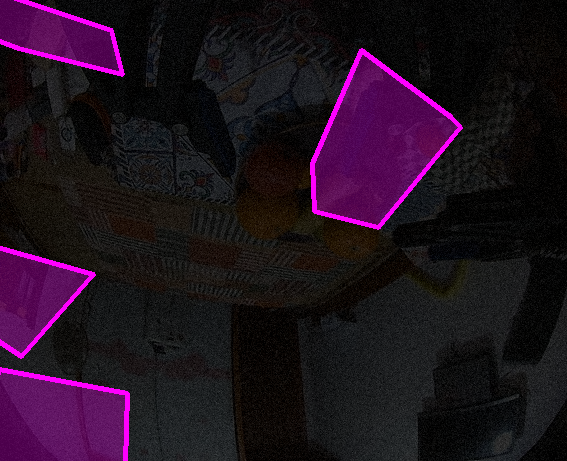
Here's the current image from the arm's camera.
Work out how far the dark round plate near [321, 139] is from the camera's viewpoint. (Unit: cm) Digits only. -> 20.1
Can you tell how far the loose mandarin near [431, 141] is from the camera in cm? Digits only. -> 18.5
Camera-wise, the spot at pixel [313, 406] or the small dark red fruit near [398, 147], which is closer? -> small dark red fruit near [398, 147]
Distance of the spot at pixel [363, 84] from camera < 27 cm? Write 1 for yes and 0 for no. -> 1
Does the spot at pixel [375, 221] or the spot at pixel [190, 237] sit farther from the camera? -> spot at pixel [190, 237]
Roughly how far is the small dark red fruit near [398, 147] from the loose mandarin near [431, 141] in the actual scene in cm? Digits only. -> 3.9
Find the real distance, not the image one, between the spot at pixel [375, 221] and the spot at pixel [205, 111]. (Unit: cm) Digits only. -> 19.6
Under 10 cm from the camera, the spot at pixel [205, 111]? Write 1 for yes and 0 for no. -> 1
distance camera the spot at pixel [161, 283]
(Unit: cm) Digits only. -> 95.9
